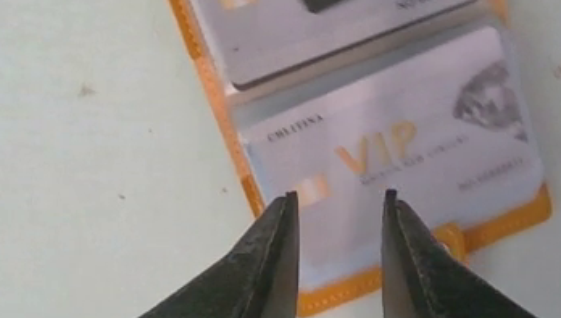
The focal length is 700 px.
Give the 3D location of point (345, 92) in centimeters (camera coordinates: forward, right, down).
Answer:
(21.7, 2.1, -2.1)

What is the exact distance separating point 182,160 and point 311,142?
0.143 feet

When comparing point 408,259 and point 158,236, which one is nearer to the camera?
point 408,259

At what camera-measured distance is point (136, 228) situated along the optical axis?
9.32 inches

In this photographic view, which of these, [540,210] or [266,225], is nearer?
[266,225]

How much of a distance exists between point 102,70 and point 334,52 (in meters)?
0.07

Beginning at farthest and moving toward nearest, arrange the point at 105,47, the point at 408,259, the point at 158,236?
1. the point at 158,236
2. the point at 105,47
3. the point at 408,259

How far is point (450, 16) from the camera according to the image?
8.61 inches

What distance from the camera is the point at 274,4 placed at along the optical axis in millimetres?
210

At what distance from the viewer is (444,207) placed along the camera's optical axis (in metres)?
0.23

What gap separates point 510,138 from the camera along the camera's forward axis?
9.02 inches

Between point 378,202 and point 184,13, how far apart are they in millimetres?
86

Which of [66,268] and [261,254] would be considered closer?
[261,254]

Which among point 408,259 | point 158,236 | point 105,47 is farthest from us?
point 158,236

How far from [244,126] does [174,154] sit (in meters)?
0.03

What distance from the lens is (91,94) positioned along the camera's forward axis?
221mm

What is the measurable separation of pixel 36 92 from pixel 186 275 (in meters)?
0.08

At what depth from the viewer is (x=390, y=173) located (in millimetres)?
227

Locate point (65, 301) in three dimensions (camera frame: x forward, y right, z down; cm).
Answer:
(24.1, -7.1, 4.7)

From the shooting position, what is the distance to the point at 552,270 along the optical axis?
0.27 m

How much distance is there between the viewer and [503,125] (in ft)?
0.74

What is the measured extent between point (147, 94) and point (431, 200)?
9.9cm

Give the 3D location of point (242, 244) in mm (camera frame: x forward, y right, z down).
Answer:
(115, -6, 14)
